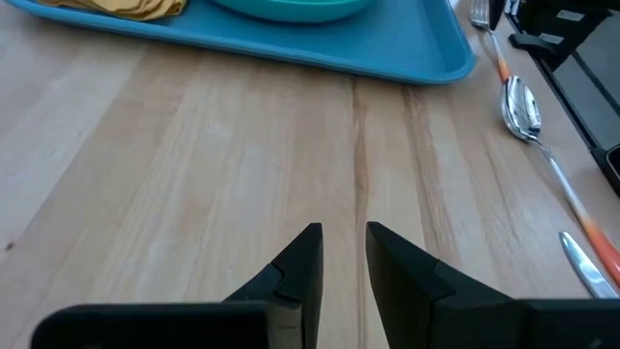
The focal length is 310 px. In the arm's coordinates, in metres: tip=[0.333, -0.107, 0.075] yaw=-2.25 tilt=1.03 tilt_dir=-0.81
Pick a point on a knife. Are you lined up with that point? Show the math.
Knife: at (593, 279)
Going straight down, the gripper lands at: (299, 304)
Error right in the picture: about 0.200 m
Error up in the picture: about 0.026 m
Picture right, in the arm's axes = (cos(yaw), sin(yaw)) = (cos(-2.25), sin(-2.25)) = (-0.628, -0.778)
Picture up, in the arm's axes = (-sin(yaw), cos(yaw)) = (0.778, -0.628)
Move = error right * picture right + error up * picture up = 0.200 * (-0.628, -0.778) + 0.026 * (0.778, -0.628) = (-0.105, -0.172) m
Target = tip + move = (0.333, -0.107) + (-0.105, -0.172) = (0.228, -0.279) m
Distance to move = sqrt((-0.105)^2 + (-0.172)^2) = 0.202 m
Lined up (within 0.02 m)? 0.202 >= 0.02, so no
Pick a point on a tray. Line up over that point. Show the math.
Tray: at (399, 43)
Going straight down, the gripper lands at: (299, 304)
Error right in the picture: about 0.101 m
Error up in the picture: about 0.284 m
Picture right, in the arm's axes = (cos(yaw), sin(yaw)) = (cos(-2.25), sin(-2.25)) = (-0.628, -0.778)
Picture up, in the arm's axes = (-sin(yaw), cos(yaw)) = (0.778, -0.628)
Move = error right * picture right + error up * picture up = 0.101 * (-0.628, -0.778) + 0.284 * (0.778, -0.628) = (0.158, -0.257) m
Target = tip + move = (0.333, -0.107) + (0.158, -0.257) = (0.491, -0.364) m
Distance to move = sqrt(0.158^2 + (-0.257)^2) = 0.302 m
Lined up already (within 0.02 m)? 0.302 >= 0.02, so no
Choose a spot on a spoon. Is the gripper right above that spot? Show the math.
Spoon: at (519, 107)
Going straight down, the gripper lands at: (299, 304)
Error right in the picture: about 0.196 m
Error up in the picture: about 0.180 m
Picture right, in the arm's axes = (cos(yaw), sin(yaw)) = (cos(-2.25), sin(-2.25)) = (-0.628, -0.778)
Picture up, in the arm's axes = (-sin(yaw), cos(yaw)) = (0.778, -0.628)
Move = error right * picture right + error up * picture up = 0.196 * (-0.628, -0.778) + 0.180 * (0.778, -0.628) = (0.017, -0.266) m
Target = tip + move = (0.333, -0.107) + (0.017, -0.266) = (0.350, -0.373) m
Distance to move = sqrt(0.017^2 + (-0.266)^2) = 0.267 m
Lined up (within 0.02 m)? 0.267 >= 0.02, so no
